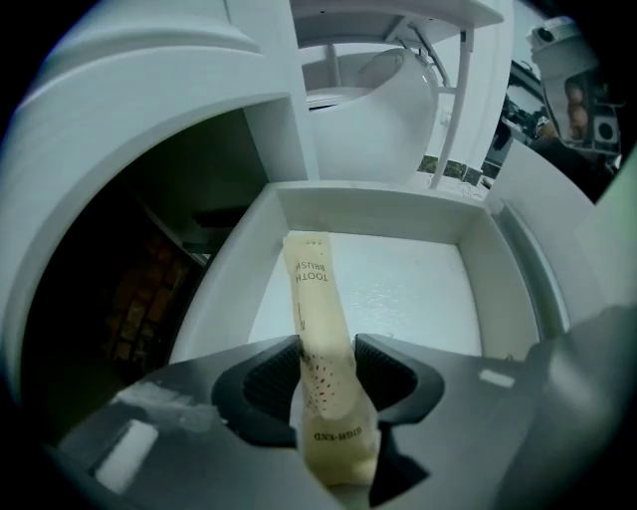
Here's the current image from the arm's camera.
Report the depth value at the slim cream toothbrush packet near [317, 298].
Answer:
I'd estimate 0.125 meters.
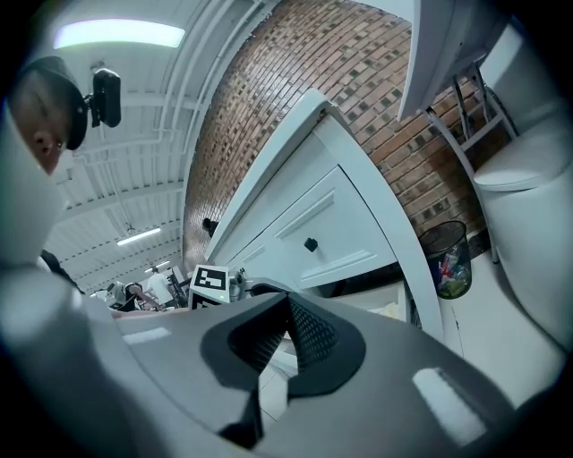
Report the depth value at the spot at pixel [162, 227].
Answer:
I'd estimate 3.045 meters.
